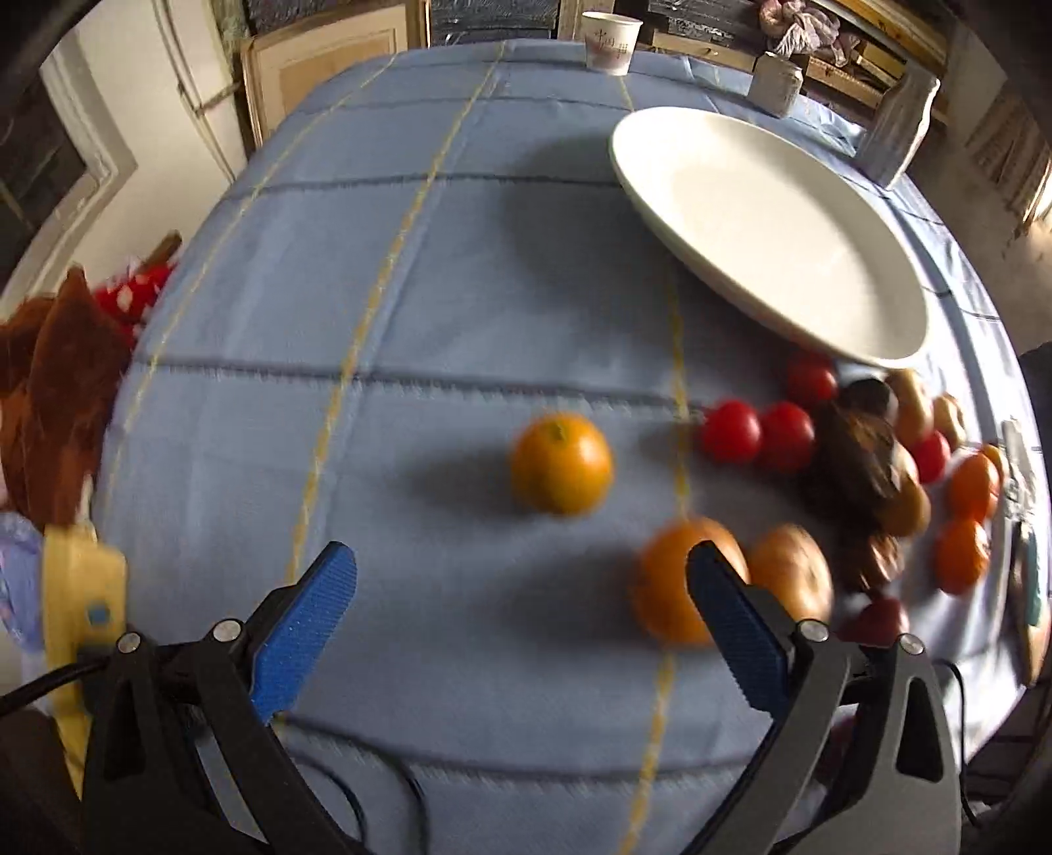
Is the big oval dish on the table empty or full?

Empty

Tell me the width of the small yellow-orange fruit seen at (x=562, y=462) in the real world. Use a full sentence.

The real width of the small yellow-orange fruit seen at (x=562, y=462) is roughly 1.4 in.

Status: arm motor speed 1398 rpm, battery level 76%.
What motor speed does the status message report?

1398 rpm

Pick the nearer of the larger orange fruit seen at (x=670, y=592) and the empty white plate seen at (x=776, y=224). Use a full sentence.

The nearer to the camera, of the larger orange fruit seen at (x=670, y=592) and the empty white plate seen at (x=776, y=224), is the larger orange fruit.

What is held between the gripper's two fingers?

Nothing

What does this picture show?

A two-fingered gripper with blue pads reaches over a table with a blue cloth, where there are orange fruits, small red and brown produce, a white oval plate and a paper cup.

